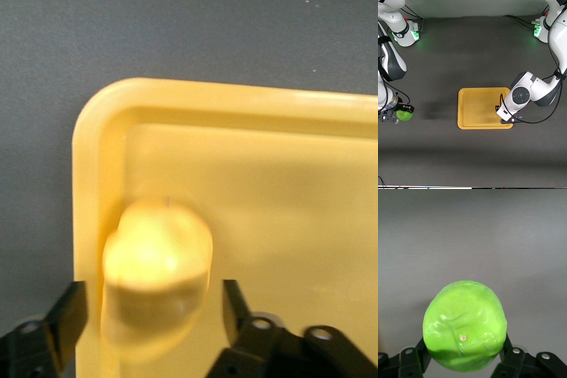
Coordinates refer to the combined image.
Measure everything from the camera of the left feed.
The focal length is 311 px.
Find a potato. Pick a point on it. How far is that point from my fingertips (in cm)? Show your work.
Where the fingertips would meet: pixel (154, 306), depth ≈ 16.4 cm
Potato: pixel (156, 270), depth ≈ 16.0 cm
Forward = object depth - fingertip depth = 16.0 - 16.4 = -0.4 cm
Right of the fingertips ≈ 0.1 cm
Down from the fingertips ≈ -2.1 cm
Total distance = √(forward² + right² + down²) = √((-0.4)² + 0.1² + (-2.1)²) = 2.1 cm
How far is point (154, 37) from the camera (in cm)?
17.6
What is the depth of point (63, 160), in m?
0.192
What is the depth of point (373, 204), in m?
0.198
